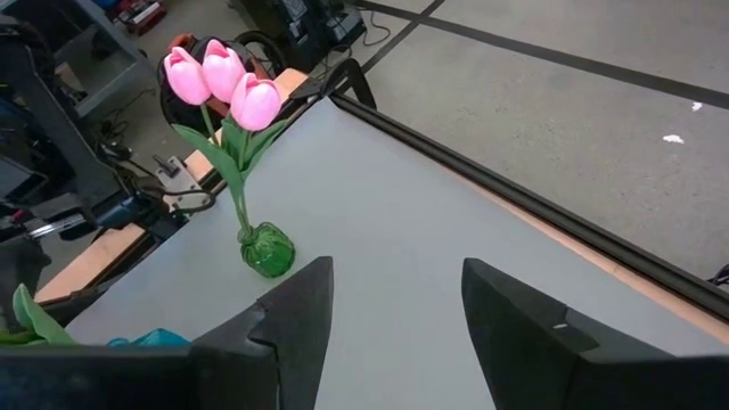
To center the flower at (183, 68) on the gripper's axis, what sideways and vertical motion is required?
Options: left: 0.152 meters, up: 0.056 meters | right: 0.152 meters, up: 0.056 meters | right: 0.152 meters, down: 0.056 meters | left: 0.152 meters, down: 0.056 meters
left: 0.152 meters, up: 0.056 meters
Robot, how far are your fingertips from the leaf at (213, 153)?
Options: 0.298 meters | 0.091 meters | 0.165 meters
0.298 meters
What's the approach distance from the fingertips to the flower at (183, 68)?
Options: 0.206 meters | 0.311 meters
0.206 meters
